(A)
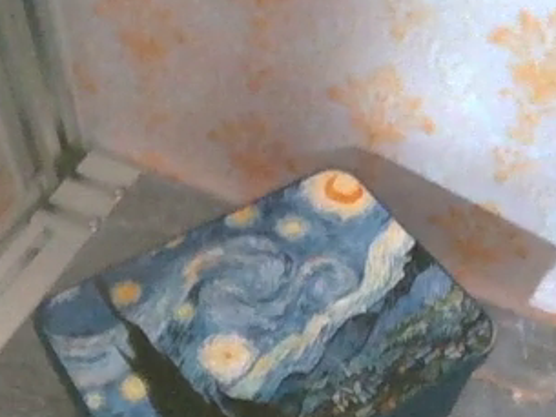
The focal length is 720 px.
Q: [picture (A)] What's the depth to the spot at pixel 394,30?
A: ~0.344m
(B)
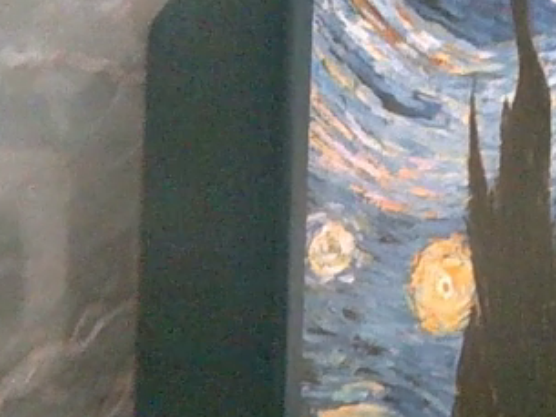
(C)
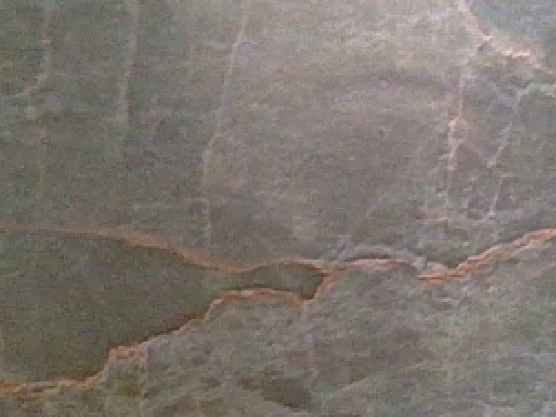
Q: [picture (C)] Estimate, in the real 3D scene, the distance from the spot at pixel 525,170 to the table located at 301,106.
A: ~0.031m
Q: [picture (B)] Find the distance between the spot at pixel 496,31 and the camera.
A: ~0.088m
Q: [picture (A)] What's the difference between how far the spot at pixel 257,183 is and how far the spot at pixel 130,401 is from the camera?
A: ~0.171m
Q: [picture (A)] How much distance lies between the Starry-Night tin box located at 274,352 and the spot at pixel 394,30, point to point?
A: ~0.161m
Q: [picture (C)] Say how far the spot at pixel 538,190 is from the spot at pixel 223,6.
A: ~0.045m
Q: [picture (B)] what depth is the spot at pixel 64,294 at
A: ~0.137m
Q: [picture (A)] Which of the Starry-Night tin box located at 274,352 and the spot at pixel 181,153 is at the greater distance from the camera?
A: The spot at pixel 181,153
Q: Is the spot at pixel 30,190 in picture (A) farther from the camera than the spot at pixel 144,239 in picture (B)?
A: Yes
